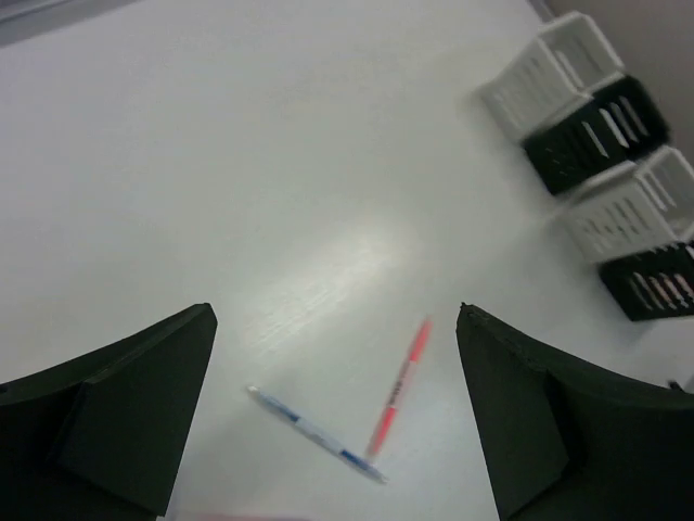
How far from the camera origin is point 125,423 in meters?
0.092

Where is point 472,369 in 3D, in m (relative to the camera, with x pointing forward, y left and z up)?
(0.132, -0.038, -0.034)

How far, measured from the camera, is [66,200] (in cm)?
36.8

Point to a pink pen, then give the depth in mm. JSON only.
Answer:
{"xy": [400, 388], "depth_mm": 412}

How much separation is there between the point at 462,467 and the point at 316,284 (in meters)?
0.228

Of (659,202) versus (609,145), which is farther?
(659,202)

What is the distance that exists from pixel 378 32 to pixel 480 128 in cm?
16.8

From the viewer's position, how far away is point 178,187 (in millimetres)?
397

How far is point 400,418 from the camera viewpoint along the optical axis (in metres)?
0.405

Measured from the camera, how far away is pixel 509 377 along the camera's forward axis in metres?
0.101

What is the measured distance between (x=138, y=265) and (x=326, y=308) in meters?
0.174

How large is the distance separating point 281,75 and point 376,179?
152mm

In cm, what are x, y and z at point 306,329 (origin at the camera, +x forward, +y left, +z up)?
(40.0, 4.2, -6.4)

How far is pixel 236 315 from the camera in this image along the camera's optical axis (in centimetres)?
38.6

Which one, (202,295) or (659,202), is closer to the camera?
(202,295)

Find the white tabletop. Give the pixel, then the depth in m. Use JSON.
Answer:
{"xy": [217, 163], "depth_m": 0.413}

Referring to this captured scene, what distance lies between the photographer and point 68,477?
74 millimetres

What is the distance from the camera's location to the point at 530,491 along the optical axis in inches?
3.54

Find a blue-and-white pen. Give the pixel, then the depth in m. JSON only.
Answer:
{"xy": [316, 434], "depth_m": 0.379}
